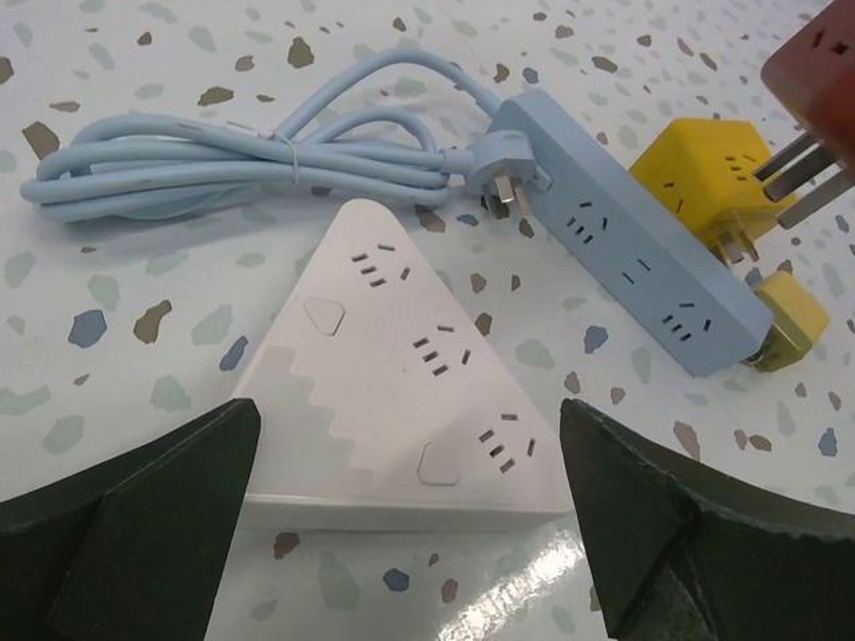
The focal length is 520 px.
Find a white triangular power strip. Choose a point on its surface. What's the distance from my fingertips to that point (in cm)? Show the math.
Where the fingertips would meet: at (407, 411), depth ~ 14.8 cm
White triangular power strip: at (398, 426), depth ~ 17.3 cm
Ahead = object depth - fingertip depth = 17.3 - 14.8 = 2.5 cm
Right of the fingertips ~ -0.4 cm
Down from the fingertips ~ 0.9 cm
Straight-line distance = sqrt(ahead**2 + right**2 + down**2) = sqrt(2.5**2 + (-0.4)**2 + 0.9**2) = 2.7 cm
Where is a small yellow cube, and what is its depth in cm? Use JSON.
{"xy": [799, 323], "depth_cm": 27.4}
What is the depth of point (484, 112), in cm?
31.2
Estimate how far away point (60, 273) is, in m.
0.201
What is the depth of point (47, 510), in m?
0.074
